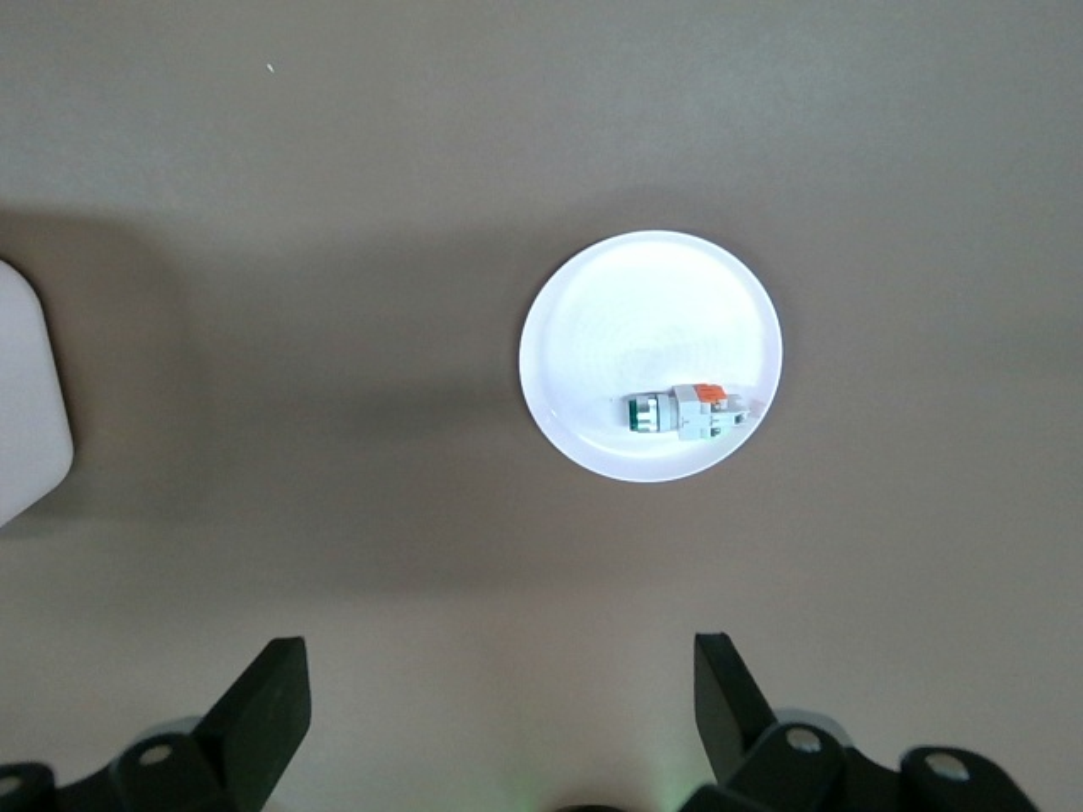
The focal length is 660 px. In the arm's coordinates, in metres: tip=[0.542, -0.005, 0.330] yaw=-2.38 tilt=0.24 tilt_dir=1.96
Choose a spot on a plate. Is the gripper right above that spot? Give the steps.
Plate: at (652, 312)
Spot straight below the gripper: (565, 339)
Error right in the image: about 0.060 m
Error up in the image: about 0.020 m
Image right, in the arm's axes = (cos(yaw), sin(yaw)) = (cos(-2.38), sin(-2.38)) = (-0.724, -0.690)
Image up, in the arm's axes = (-sin(yaw), cos(yaw)) = (0.690, -0.724)
Move = error right * image right + error up * image up = 0.060 * (-0.724, -0.690) + 0.020 * (0.690, -0.724) = (-0.030, -0.056) m
New position = tip + move = (0.542, -0.005) + (-0.030, -0.056) = (0.512, -0.061) m
Length of the move = sqrt((-0.030)^2 + (-0.056)^2) = 0.064 m
Lined up (within 0.02 m)? 0.064 >= 0.02, so no
